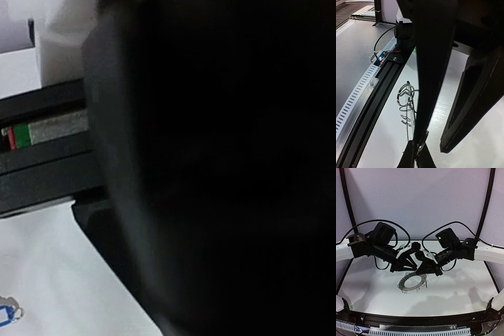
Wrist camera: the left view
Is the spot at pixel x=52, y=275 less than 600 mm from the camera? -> Yes.
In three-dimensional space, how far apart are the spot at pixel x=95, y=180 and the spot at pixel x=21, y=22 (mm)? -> 698
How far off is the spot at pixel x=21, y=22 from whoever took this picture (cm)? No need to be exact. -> 65
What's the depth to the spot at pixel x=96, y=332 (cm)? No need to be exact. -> 34
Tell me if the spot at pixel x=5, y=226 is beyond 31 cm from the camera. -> Yes.
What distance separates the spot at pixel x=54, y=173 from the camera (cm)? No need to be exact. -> 8
